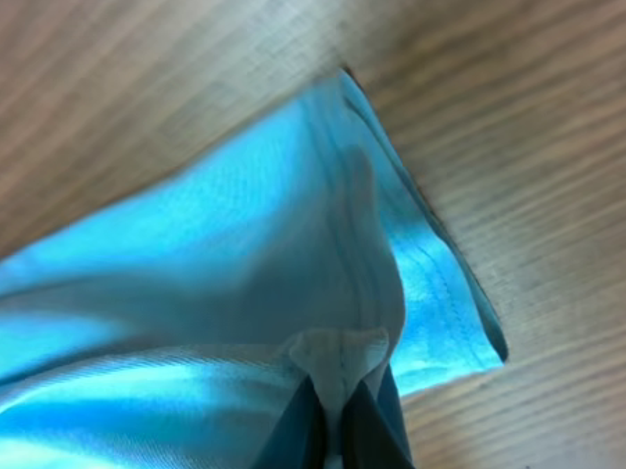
Measured from the camera, pixel column 571, row 354 is 22.0 cm away.
Along the camera's viewing axis, pixel column 397, row 268 is 19.1 cm out.
Along the camera's viewing axis, pixel column 471, row 207 is 18.8 cm out.
Along the camera's viewing axis, pixel column 530, row 332 is 21.6 cm out.
Measured point to point, pixel column 607, row 135 and pixel column 530, row 332 are 9.8 cm apart.
The picture puts pixel column 17, row 135 at a depth of 19.0 cm.
As the crow flies, pixel column 17, row 135 to pixel column 397, row 268 is 16.8 cm.
Taking depth into account, pixel column 471, row 207 and pixel column 571, row 354 are 10.1 cm apart.
